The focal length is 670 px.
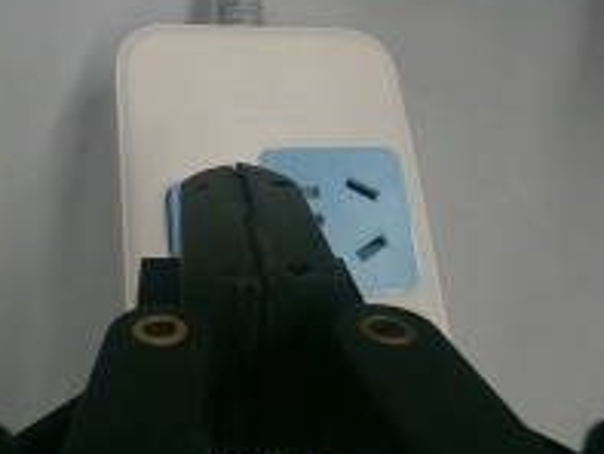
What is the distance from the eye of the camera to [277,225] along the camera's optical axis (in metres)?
0.085

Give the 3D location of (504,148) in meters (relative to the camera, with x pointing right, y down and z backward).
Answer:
(0.058, -0.024, -0.211)

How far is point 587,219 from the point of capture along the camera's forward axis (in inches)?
8.39

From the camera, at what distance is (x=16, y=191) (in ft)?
0.528

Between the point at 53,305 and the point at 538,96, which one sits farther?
the point at 538,96

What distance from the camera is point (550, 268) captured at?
20.5cm

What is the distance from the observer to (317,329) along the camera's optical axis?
0.254ft

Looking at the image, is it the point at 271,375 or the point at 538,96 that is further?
the point at 538,96

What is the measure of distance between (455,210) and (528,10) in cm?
7.8

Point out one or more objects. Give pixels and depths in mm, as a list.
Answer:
- strip (274, 102): 157 mm

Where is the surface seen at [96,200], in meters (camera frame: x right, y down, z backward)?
(-0.053, -0.007, -0.167)

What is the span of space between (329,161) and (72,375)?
79mm

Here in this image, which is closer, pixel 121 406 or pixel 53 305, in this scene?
pixel 121 406

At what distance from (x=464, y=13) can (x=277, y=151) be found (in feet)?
0.332

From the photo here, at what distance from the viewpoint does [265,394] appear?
0.077 m

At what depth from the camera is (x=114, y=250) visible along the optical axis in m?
0.165

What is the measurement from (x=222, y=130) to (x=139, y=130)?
0.062ft

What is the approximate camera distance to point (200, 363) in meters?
0.063
